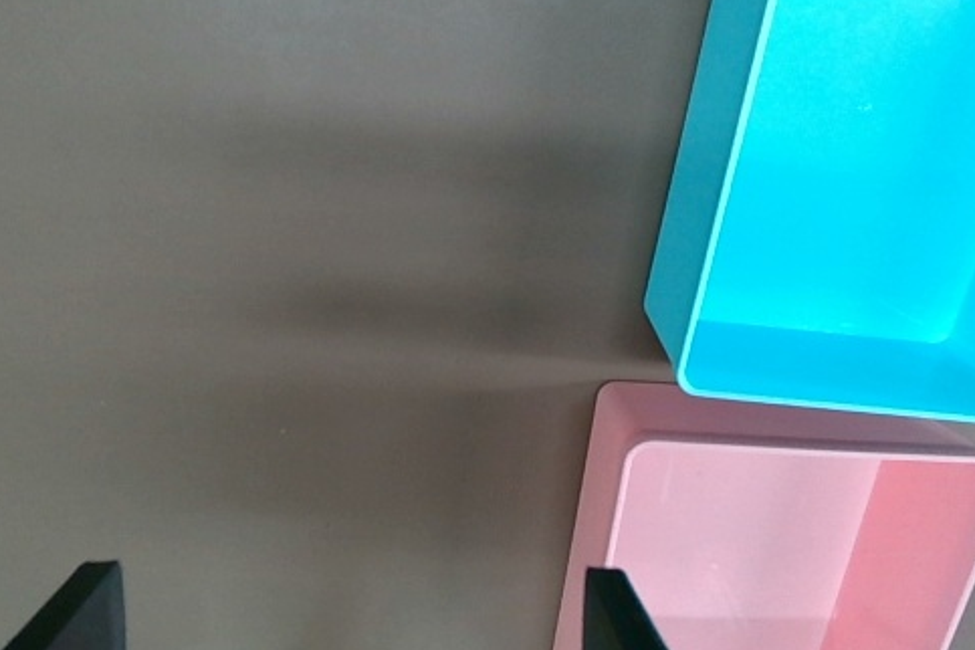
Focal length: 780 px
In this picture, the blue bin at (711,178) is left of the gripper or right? right
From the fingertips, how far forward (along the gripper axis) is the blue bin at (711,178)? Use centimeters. about 27.2 centimeters
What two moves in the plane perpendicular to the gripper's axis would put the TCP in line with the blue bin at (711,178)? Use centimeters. right 17.6 centimeters, up 9.6 centimeters
